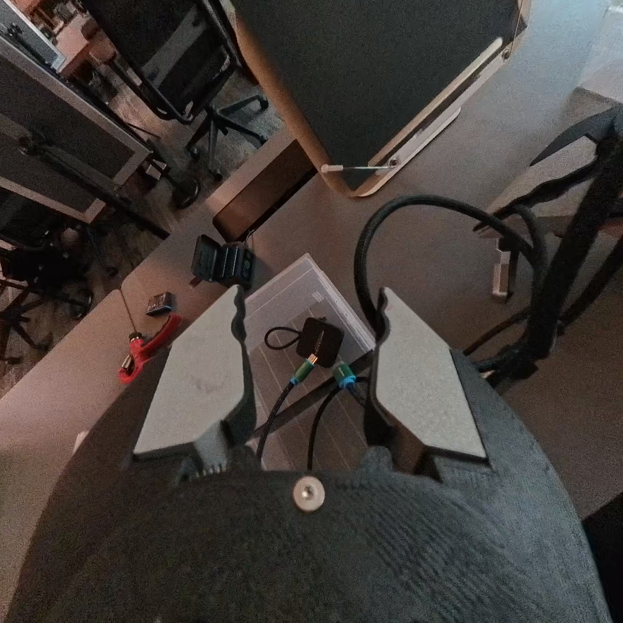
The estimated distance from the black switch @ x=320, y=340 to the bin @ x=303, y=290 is 7.6 cm.
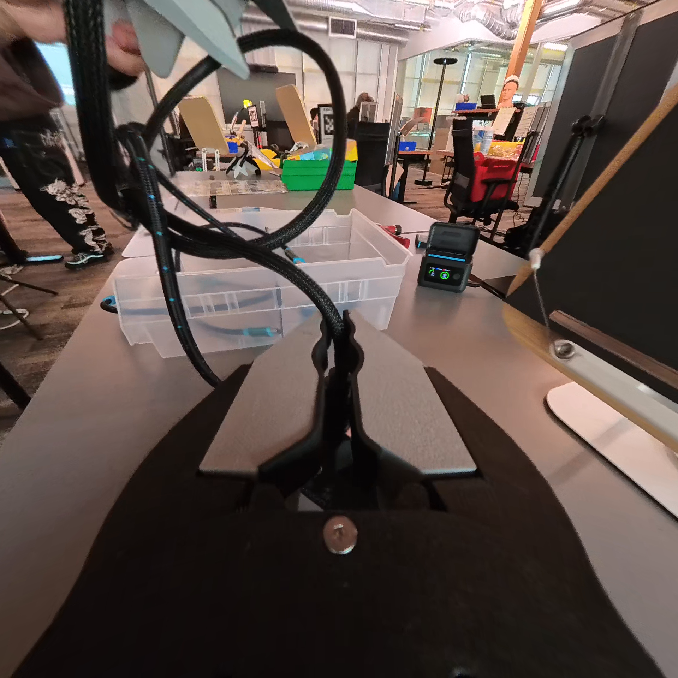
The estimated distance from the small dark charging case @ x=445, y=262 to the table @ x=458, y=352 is 16.5 cm.
